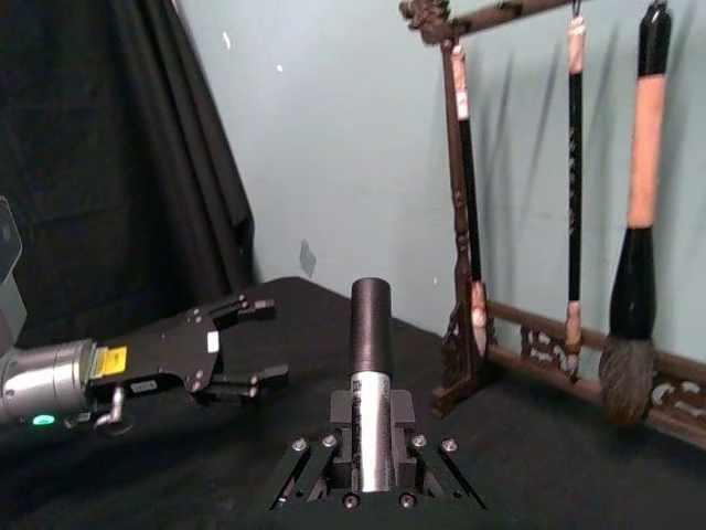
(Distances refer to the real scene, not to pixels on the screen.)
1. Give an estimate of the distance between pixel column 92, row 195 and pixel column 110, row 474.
59.5 cm
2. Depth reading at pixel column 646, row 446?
34.0 cm
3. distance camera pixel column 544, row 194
37.5 cm
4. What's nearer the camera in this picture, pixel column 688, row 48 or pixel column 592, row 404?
pixel column 688, row 48
